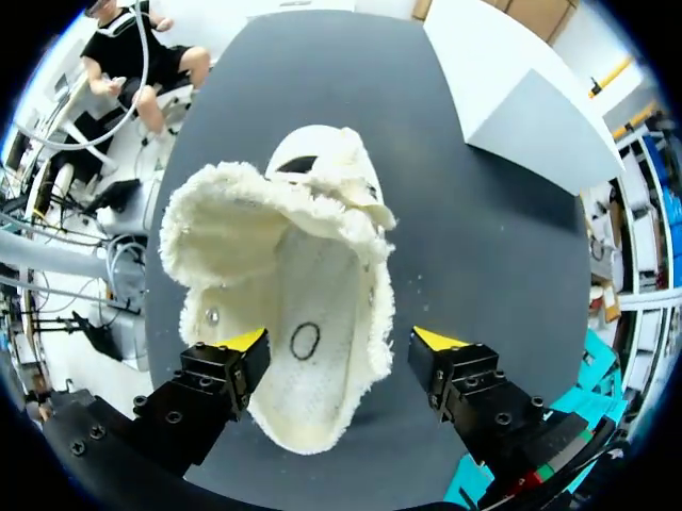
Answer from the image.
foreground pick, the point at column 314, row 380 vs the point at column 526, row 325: the point at column 314, row 380
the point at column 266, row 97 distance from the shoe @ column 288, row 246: 19.4cm
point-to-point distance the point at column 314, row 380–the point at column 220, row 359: 11.9cm
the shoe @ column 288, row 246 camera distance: 18.0cm
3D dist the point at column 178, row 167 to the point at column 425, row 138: 28.4cm
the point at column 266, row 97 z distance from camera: 21.7cm
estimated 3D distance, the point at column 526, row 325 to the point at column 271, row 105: 40.1cm
